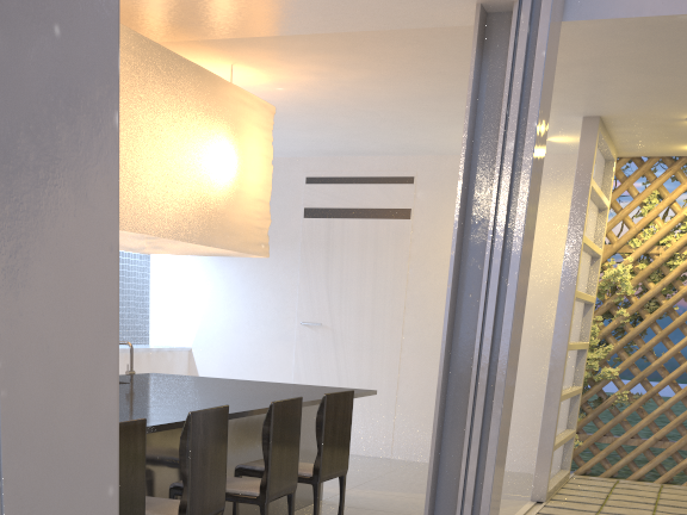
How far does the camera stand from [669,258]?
4344mm

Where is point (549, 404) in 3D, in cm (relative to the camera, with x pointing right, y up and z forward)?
(71, -49, 352)

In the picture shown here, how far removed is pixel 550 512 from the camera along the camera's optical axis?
3.31m

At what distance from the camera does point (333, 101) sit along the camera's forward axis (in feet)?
11.5

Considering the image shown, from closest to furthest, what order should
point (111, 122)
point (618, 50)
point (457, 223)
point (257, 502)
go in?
point (111, 122)
point (257, 502)
point (457, 223)
point (618, 50)

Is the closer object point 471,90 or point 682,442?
point 471,90

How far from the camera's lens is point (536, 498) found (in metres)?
3.51

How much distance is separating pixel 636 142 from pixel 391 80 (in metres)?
1.21

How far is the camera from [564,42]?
274 centimetres

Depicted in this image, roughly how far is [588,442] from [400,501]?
1.28 meters

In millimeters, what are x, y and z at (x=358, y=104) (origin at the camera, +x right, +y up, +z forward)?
(39, 442, 3533)

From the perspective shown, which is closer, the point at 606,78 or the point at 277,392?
the point at 277,392

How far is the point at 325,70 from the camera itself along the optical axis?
10.2 ft

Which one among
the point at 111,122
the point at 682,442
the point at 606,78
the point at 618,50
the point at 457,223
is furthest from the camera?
the point at 682,442

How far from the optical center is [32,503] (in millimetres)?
650

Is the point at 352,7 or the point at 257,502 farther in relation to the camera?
the point at 352,7

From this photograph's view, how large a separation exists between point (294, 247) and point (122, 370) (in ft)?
3.13

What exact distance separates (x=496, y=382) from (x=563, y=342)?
4.01 ft

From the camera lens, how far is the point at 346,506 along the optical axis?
3177 mm

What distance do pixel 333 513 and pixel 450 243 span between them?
1.66m

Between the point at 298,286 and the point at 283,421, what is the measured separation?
8.29 feet

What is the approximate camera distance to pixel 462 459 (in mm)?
2451

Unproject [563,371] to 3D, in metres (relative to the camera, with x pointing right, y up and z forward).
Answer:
(0.75, -0.38, 3.52)
